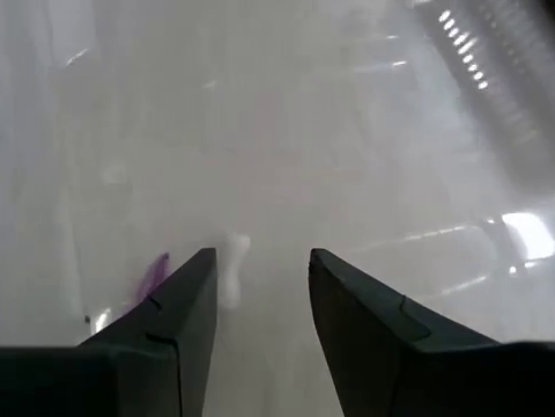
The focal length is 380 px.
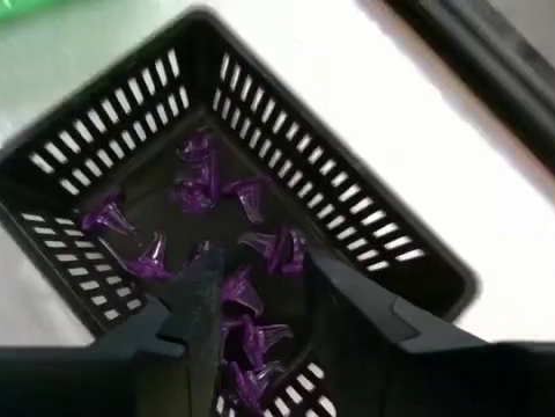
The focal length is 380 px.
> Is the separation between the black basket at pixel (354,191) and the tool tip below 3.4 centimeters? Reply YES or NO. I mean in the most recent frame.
NO.
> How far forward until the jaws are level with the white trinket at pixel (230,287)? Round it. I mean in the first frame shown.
1 centimeter.
